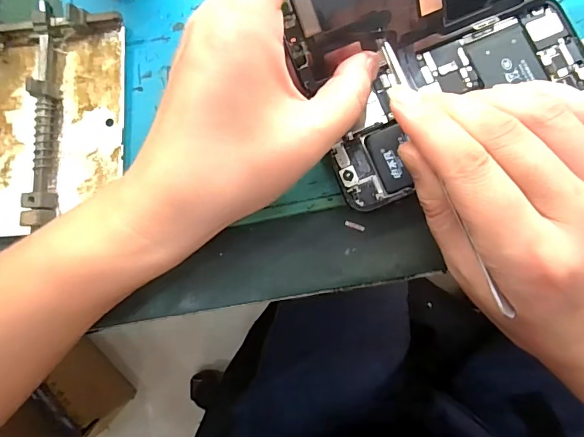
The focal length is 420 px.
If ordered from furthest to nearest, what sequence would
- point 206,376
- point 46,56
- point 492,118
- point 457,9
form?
point 206,376, point 46,56, point 457,9, point 492,118

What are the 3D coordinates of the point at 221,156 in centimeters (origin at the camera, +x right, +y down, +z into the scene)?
(-2.6, -2.4, 16.1)

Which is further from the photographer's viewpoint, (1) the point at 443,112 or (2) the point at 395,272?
(2) the point at 395,272

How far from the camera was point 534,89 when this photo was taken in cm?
16.2

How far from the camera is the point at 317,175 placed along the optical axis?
0.708ft

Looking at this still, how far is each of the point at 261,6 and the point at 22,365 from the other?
0.179m

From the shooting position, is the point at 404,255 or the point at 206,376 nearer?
the point at 404,255

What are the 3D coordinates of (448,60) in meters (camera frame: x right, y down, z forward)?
(0.082, -0.082, 0.203)

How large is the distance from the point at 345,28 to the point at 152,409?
103.7 centimetres

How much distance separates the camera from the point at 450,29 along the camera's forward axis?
19.6cm

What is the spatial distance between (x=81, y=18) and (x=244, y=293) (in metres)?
0.168

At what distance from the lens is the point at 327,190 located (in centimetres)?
21.5

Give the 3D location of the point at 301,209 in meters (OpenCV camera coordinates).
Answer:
(0.006, -0.006, 0.216)

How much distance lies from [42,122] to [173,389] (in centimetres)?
90.1

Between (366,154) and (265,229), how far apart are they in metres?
0.065

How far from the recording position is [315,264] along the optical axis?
217mm

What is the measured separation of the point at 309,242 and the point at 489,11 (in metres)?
0.149

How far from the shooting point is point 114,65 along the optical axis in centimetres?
23.1

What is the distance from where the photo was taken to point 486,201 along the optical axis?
0.471ft

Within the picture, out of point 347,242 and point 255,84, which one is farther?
point 347,242

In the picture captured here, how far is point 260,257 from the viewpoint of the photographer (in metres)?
0.220

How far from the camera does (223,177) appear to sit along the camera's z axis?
0.163m

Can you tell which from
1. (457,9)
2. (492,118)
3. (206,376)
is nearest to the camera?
(492,118)
